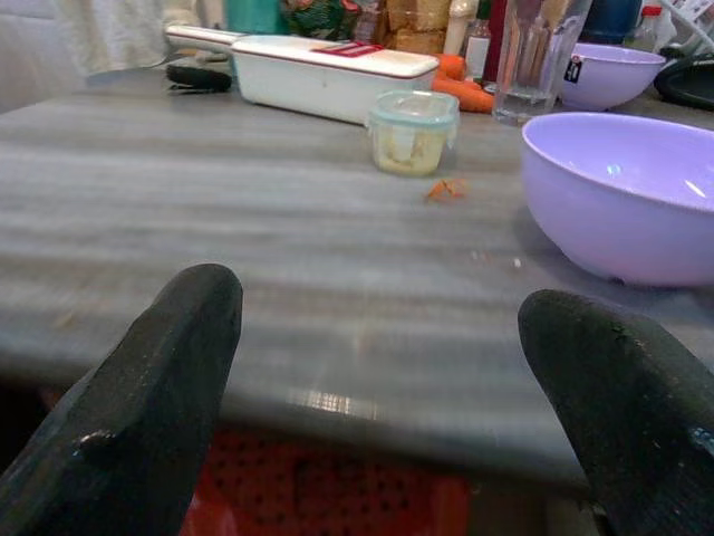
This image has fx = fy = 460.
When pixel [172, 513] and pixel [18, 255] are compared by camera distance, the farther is pixel [18, 255].
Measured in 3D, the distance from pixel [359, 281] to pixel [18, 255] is 0.183 meters.
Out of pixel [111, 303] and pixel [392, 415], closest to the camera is pixel [392, 415].
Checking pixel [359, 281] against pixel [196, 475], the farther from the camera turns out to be pixel [359, 281].
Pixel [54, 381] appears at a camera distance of 0.187 meters.
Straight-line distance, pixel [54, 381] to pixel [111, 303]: 0.042 meters.
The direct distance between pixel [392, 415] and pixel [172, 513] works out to 0.111 meters.
